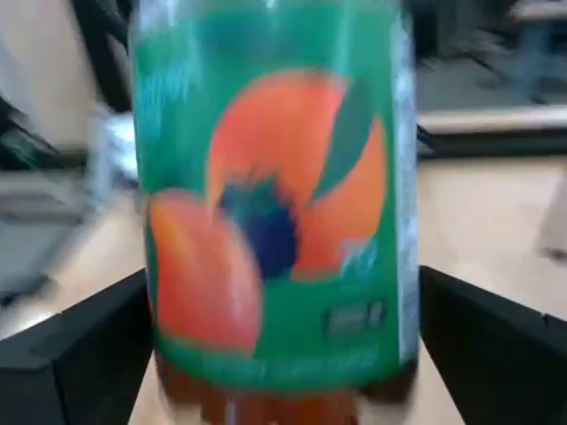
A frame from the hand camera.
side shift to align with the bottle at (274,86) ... left: 0.2 inches
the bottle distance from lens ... 2.6 inches
